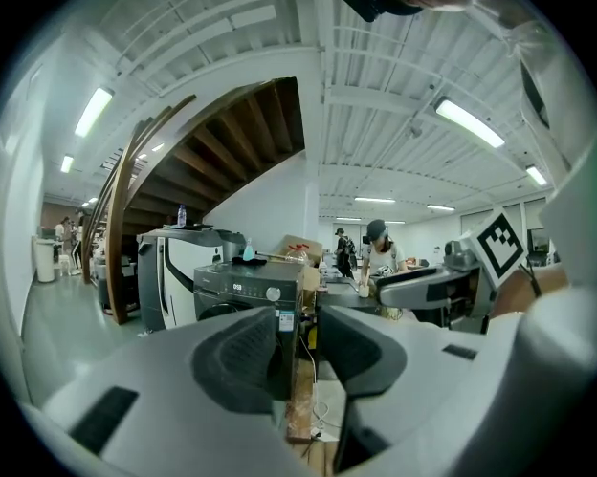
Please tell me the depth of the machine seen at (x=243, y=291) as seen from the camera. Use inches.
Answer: 25.7 in
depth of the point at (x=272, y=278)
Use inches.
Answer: 26.2 in
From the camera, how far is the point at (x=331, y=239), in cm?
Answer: 542.7 cm
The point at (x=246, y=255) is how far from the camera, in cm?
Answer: 107.6 cm
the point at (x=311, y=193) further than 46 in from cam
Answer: yes
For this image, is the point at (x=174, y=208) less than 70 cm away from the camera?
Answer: no
